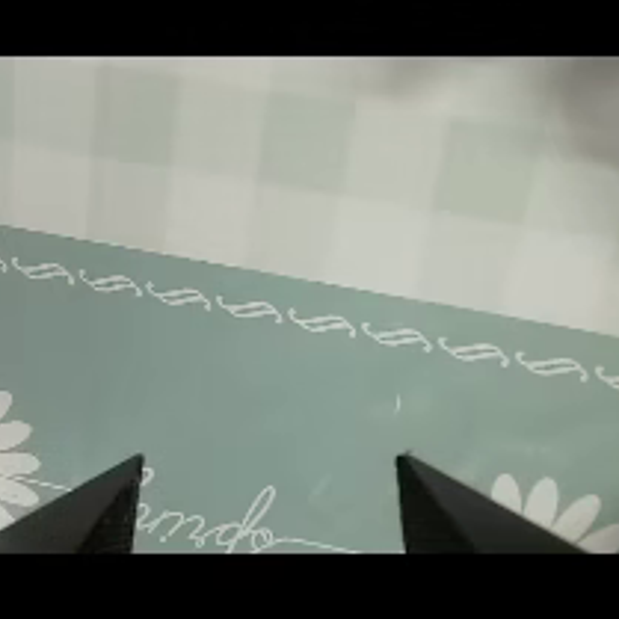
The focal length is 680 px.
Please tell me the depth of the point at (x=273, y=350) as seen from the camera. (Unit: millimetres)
Around 332mm
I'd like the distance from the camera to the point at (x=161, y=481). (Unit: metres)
Around 0.352m
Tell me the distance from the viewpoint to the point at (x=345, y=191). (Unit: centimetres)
Around 31.3cm
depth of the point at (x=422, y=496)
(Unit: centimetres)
Around 17.3cm
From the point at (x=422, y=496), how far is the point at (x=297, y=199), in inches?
Around 7.0in
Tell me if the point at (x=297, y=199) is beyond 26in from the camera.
No
